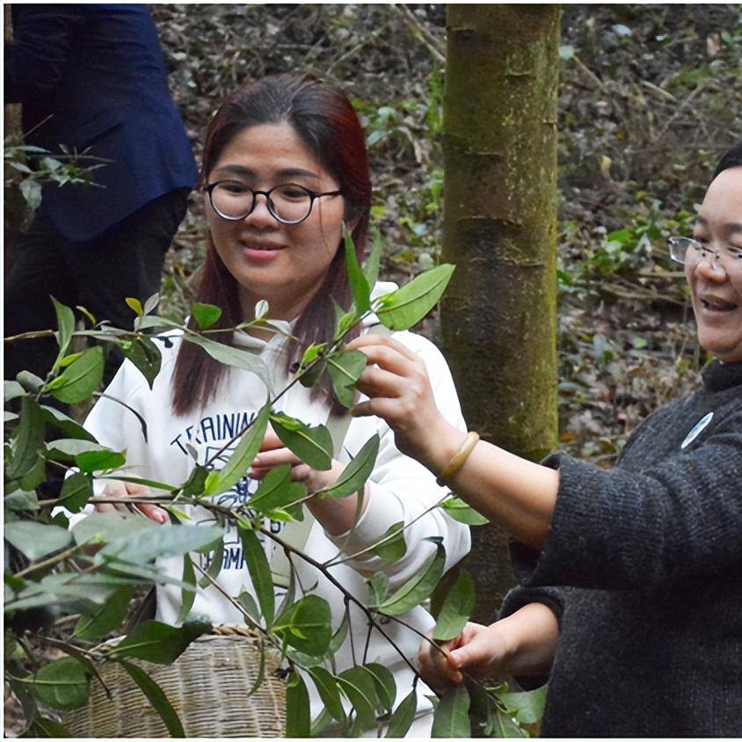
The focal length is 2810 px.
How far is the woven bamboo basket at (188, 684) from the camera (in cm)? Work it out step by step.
Edges: (64, 716), (286, 716)
Real size ~ 29.6 cm
Apparent size = 286 - 64 = 222 px
Distance from the camera = focal length * real size / apparent size = 2810 * 29.6 / 222 = 374.7 cm
